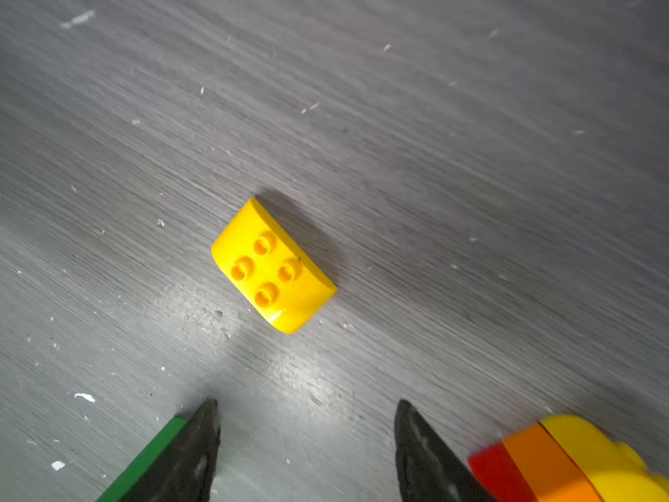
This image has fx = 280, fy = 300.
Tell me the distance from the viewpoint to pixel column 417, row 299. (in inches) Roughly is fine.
6in

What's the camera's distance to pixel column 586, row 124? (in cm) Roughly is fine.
13cm

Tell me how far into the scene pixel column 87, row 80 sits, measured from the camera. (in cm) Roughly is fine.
15cm

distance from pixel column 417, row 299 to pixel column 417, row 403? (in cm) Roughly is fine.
5cm

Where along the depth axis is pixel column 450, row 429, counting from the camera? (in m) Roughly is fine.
0.15m

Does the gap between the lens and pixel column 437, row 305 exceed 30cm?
no

